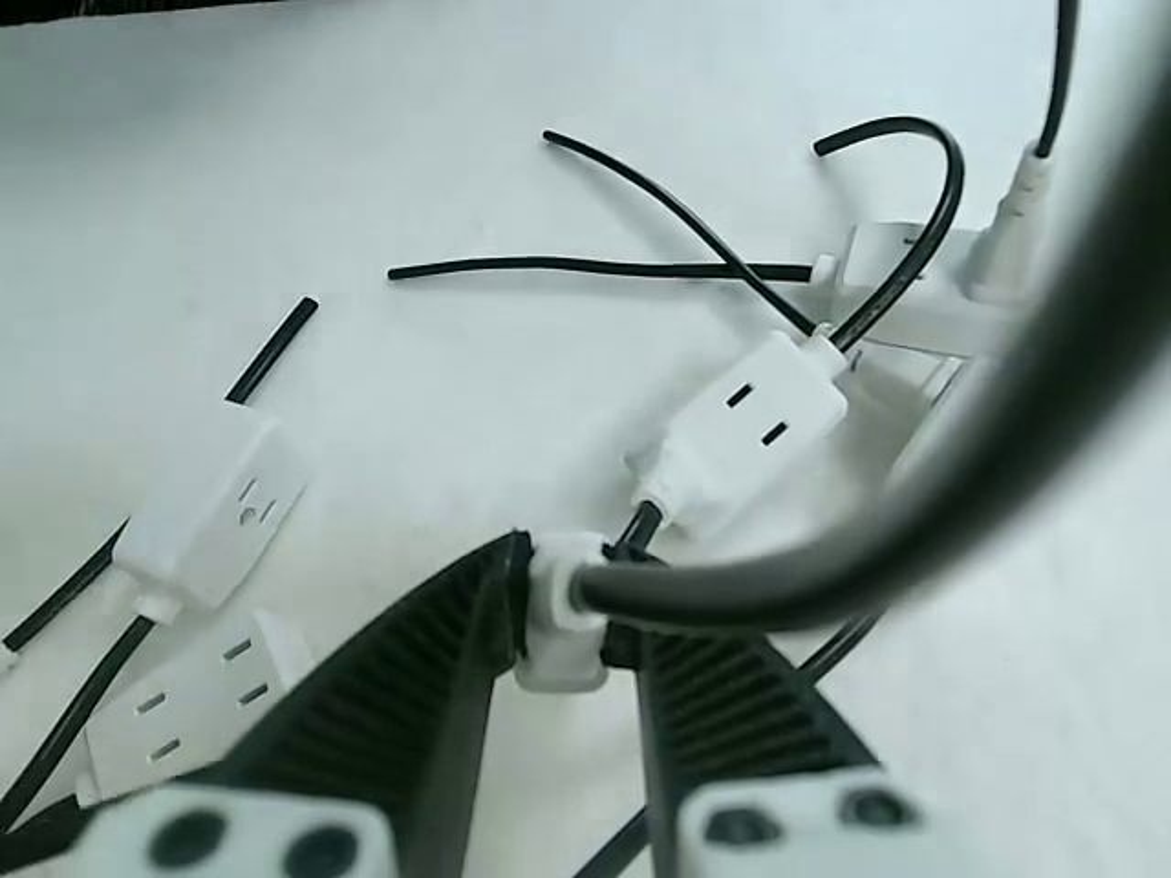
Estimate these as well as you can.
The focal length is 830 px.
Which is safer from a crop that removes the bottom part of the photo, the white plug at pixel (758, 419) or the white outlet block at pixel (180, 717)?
the white plug
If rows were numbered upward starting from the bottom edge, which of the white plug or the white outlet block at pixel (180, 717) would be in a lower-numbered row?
the white outlet block
